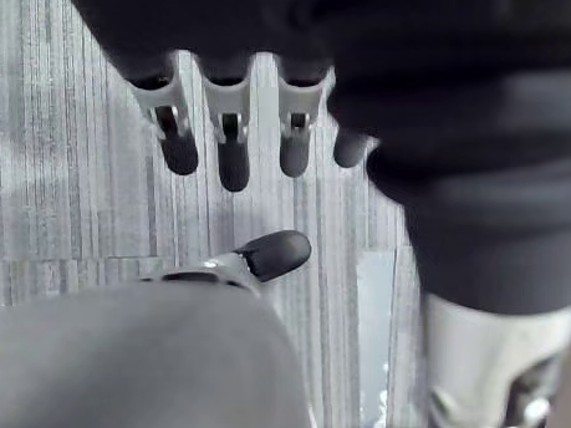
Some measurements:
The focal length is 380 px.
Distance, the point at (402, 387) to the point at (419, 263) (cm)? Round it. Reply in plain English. Roughly 62 cm in a straight line.
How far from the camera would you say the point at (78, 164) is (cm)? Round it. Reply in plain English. About 55 cm.
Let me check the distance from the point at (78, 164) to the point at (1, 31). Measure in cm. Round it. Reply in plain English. approx 22 cm
